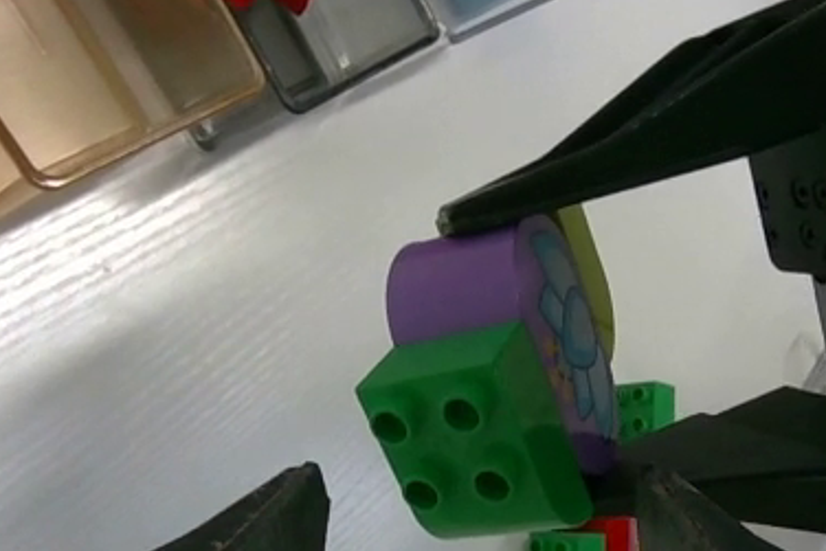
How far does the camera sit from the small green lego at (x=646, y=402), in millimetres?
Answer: I'd estimate 453 mm.
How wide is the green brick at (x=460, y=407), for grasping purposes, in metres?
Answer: 0.035 m or so.
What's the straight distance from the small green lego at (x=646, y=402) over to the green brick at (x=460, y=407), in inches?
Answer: I'd say 11.7 in.
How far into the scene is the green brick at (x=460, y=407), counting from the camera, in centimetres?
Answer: It's roughly 16.6 cm from the lens.
